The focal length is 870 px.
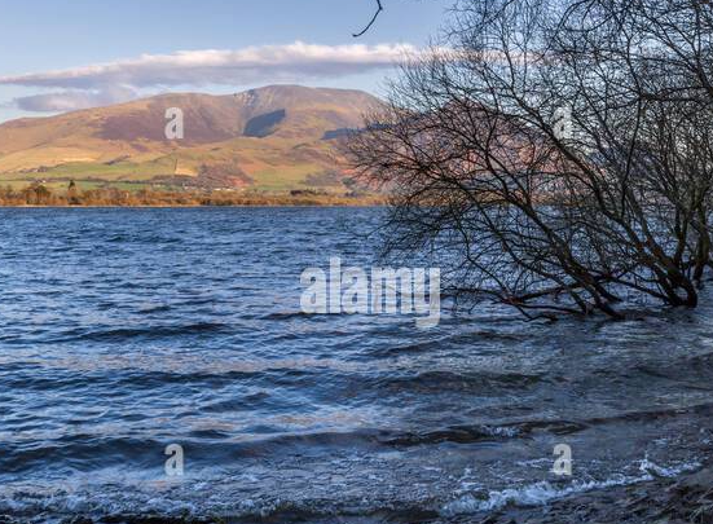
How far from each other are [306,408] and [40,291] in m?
28.6

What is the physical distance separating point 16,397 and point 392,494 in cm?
1011

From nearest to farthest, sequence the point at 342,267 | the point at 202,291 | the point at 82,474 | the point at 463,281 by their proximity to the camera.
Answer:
1. the point at 82,474
2. the point at 463,281
3. the point at 202,291
4. the point at 342,267

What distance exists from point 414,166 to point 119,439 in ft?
37.8

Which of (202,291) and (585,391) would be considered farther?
(202,291)

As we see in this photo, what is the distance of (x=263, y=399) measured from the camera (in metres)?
16.7

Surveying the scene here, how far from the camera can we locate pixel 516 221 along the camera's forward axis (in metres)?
24.5

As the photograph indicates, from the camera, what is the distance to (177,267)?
55.3m

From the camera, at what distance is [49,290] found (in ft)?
136

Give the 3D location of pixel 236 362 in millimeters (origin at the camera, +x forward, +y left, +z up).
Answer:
(20998, 2912, -2482)

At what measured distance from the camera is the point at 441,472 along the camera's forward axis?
436 inches

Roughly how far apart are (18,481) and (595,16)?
1492 centimetres

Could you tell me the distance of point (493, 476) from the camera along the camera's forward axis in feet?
35.1

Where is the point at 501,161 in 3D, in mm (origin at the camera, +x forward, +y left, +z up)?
(23149, -3809, 2583)

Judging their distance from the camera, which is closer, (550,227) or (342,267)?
(550,227)

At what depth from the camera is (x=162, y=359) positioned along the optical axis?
21.9 meters

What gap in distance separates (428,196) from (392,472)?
41.5 ft

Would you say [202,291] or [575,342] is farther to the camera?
[202,291]

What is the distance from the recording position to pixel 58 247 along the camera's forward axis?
251 ft

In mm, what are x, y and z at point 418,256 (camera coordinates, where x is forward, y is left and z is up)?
(32700, -2336, 123)

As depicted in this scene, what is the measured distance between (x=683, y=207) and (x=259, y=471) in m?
17.6

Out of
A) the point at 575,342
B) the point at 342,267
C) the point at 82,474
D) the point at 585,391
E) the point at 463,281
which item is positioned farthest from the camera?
the point at 342,267

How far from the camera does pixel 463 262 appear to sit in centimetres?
2536
